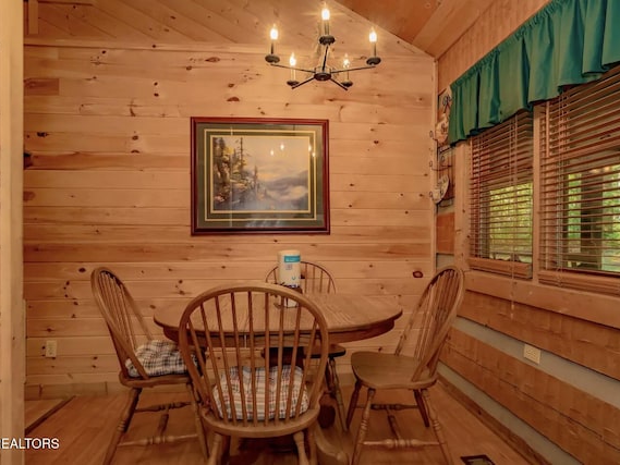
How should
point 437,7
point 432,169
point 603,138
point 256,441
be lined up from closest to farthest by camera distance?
point 603,138, point 256,441, point 437,7, point 432,169

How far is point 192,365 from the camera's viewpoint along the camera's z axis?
4.38 feet

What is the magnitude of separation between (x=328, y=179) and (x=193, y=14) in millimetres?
1598

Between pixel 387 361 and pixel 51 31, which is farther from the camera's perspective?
pixel 51 31

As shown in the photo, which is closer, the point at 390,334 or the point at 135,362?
the point at 135,362

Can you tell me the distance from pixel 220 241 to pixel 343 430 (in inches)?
60.4

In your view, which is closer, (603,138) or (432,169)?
(603,138)

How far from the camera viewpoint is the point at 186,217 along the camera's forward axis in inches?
109

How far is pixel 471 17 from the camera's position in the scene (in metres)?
2.41

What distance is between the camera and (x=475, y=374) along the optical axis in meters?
2.37

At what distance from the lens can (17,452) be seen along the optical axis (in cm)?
84

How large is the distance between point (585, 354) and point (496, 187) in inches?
42.0

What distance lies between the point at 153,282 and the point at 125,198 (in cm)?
65

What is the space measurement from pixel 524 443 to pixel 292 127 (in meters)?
2.44

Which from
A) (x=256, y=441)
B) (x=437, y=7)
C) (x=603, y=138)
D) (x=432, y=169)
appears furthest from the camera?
(x=432, y=169)

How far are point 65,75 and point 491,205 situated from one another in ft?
10.2

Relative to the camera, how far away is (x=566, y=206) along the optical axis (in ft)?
5.88

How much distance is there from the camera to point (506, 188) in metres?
2.21

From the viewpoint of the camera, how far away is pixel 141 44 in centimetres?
272

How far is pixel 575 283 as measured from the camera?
1.64 m

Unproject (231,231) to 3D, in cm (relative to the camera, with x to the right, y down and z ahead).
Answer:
(-59, -1, 278)

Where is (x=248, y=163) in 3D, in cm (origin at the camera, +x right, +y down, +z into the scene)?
(-46, -52, 278)

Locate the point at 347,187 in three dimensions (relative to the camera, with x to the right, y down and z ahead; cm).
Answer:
(29, -35, 286)
